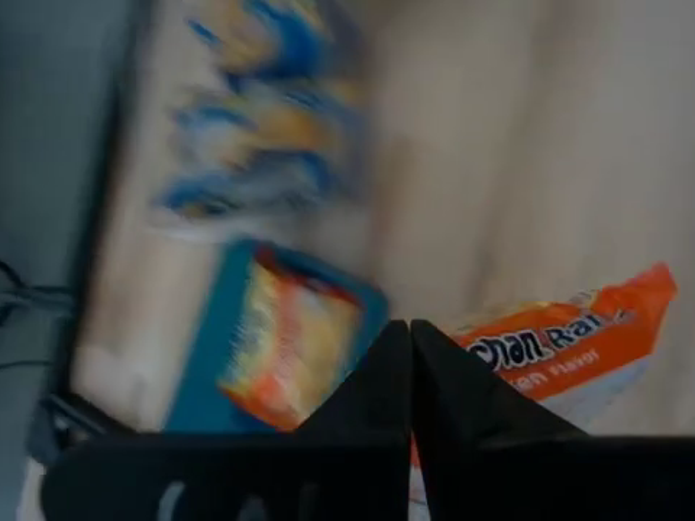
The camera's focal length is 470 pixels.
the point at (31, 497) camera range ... 54.8 cm
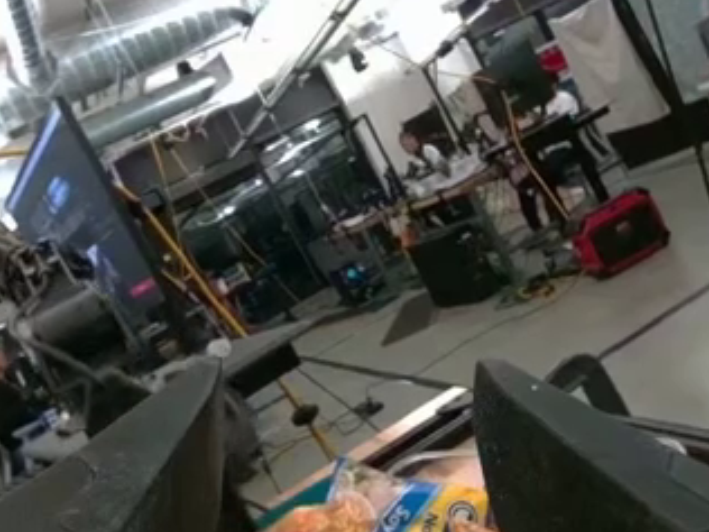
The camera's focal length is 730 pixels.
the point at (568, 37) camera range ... 438.7 cm
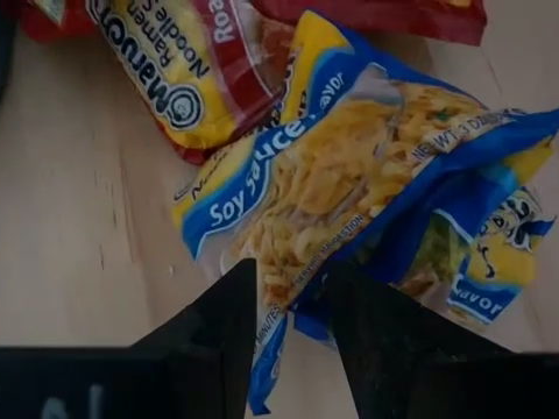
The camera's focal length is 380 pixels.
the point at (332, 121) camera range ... 13.3 cm
